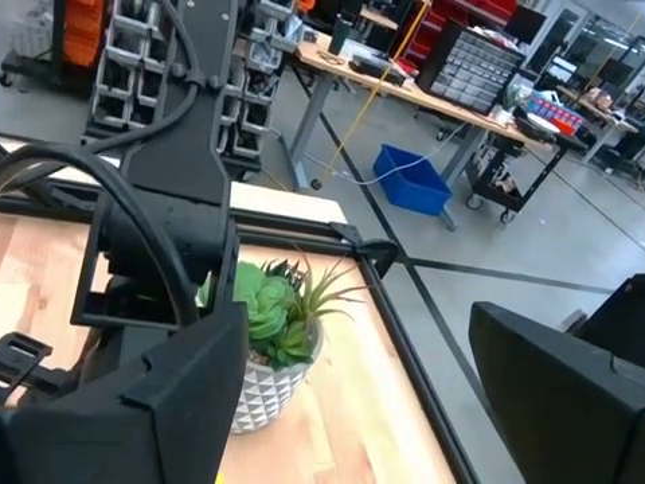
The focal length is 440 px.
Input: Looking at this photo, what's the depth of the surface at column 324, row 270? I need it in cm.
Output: Roughly 75.4 centimetres.
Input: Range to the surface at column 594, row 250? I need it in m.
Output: Approximately 3.954 metres.
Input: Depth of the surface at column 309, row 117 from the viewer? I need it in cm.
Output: I'd say 272.0 centimetres.
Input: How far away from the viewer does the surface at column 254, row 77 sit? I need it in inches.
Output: Somewhere near 87.3 inches.
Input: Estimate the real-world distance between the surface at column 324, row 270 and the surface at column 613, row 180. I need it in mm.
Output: Estimated: 6775 millimetres.
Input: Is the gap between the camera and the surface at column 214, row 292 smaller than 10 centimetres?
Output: Nope.
